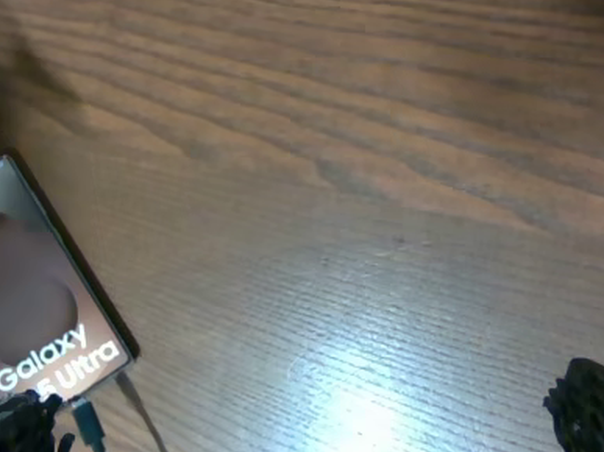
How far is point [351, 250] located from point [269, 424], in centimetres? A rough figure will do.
11 cm
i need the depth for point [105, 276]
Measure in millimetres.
308 mm
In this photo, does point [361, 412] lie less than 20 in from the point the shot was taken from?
yes
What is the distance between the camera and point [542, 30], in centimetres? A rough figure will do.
22 cm
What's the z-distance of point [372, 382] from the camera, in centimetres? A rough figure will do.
25 cm
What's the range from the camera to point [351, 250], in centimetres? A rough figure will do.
25 cm
